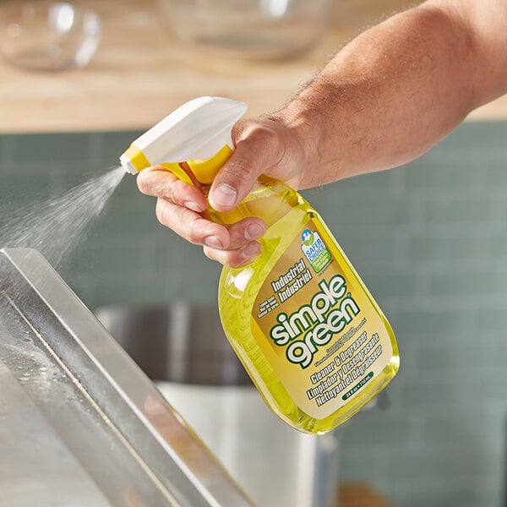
> Judging by the image, how wide do you think the spray bottle is, in inches? Answer in JSON.
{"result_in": 4.0}
> I need the width of the bottle label. I need it in inches. Answer in JSON.
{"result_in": 3.7}
> What's the end-to-end length of the stainless steel pot, in inches? Answer in JSON.
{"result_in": 16.0}
> Which object, the spray bottle or the spray nozzle, has the longer longest side? Answer in JSON.
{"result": "spray bottle"}
